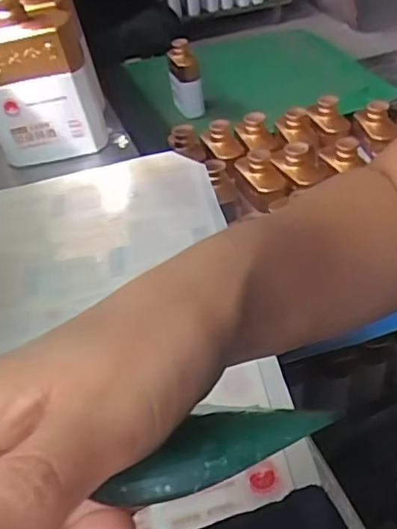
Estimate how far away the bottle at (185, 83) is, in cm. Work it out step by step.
Endpoints: (177, 39), (192, 118)
Real size ≈ 20.5 cm
Size in the image = √((192 - 177)² + (118 - 39)²) = 80 px
Focal length ≈ 570 px
Distance = focal length · real size / size in the image = 570 · 20.5 / 80 = 146.1 cm
